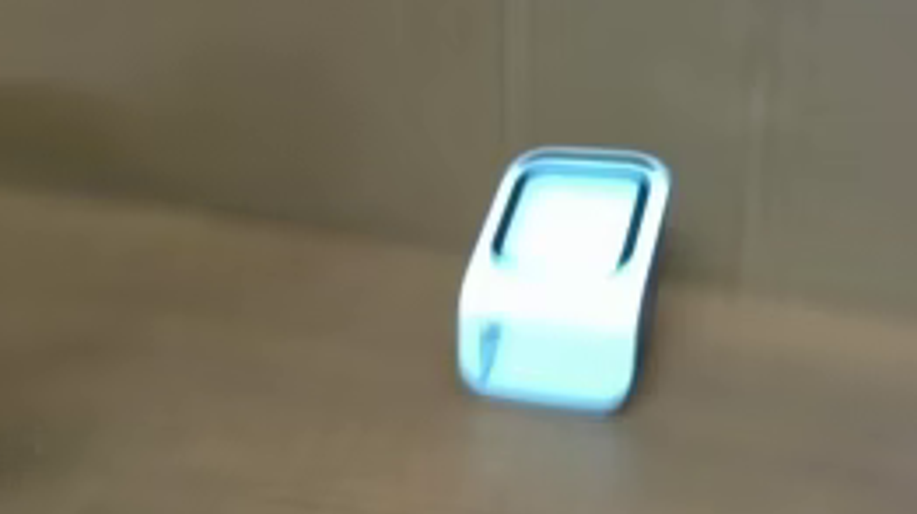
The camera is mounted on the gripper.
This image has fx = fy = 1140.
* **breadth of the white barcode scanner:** 8.8 cm
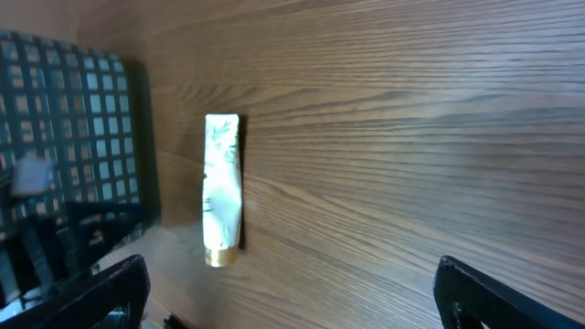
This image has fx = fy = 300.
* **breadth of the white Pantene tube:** 5.1 cm
